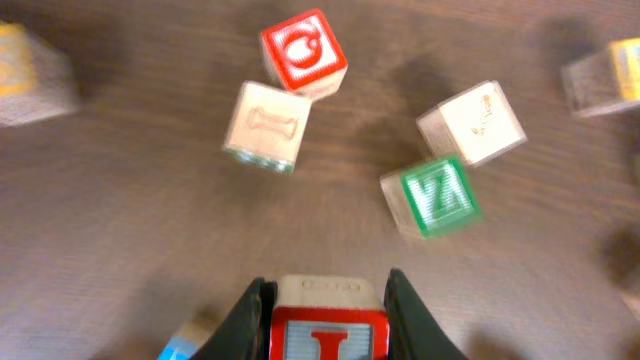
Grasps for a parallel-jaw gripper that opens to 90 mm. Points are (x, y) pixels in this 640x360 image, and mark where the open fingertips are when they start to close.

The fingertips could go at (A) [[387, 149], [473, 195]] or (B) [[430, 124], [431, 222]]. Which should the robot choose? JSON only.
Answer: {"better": "A", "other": "too_narrow"}

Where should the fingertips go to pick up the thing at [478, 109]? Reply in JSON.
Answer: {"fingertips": [[355, 141], [495, 205]]}

